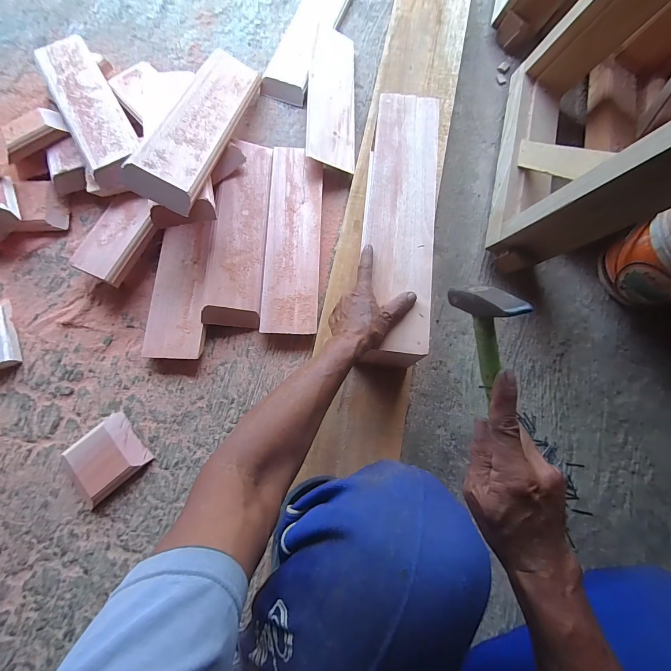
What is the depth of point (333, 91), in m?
0.762
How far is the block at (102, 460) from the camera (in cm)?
60.2
